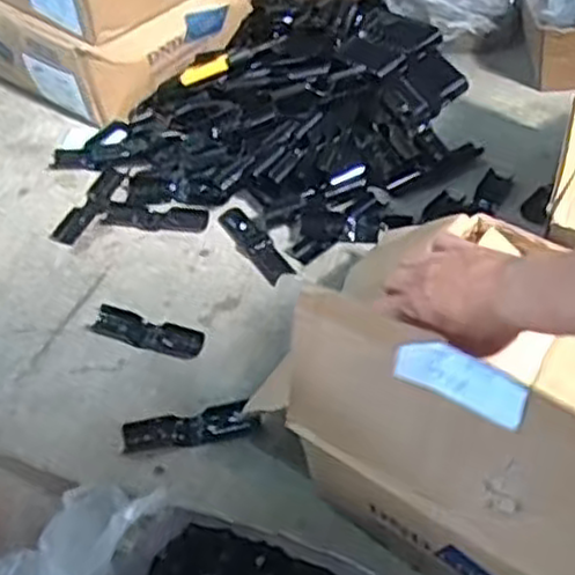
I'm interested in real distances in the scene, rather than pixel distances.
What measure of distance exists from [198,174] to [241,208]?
75 mm

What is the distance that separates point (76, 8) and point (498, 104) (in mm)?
538

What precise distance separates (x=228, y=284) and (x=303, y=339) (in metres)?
0.343

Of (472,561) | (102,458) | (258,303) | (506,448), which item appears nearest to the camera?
(506,448)

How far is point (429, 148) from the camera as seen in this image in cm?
101.2

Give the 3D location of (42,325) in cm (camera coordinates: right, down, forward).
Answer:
(-26.1, 4.0, 95.7)

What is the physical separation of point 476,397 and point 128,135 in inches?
28.78

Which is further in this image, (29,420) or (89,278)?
(89,278)

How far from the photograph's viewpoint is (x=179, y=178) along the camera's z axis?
1.046 meters

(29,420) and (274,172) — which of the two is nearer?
(29,420)

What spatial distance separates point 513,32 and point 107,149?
1.855ft

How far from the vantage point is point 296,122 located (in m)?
1.025

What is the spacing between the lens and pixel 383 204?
98.9 cm

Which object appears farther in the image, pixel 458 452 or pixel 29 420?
pixel 29 420

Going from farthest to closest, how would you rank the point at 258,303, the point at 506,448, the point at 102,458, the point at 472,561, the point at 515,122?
the point at 515,122 → the point at 258,303 → the point at 102,458 → the point at 472,561 → the point at 506,448

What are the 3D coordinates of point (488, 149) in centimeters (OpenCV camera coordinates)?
(24.7, -17.0, 100.2)

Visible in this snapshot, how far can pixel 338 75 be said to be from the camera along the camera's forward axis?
41.79 inches

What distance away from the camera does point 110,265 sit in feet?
3.267

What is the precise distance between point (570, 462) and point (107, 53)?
811mm

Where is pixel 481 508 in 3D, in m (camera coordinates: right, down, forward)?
(0.133, 0.152, 0.568)

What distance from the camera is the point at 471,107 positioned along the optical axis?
1068 millimetres

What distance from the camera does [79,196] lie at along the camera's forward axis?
1.077 metres

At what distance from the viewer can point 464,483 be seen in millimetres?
572
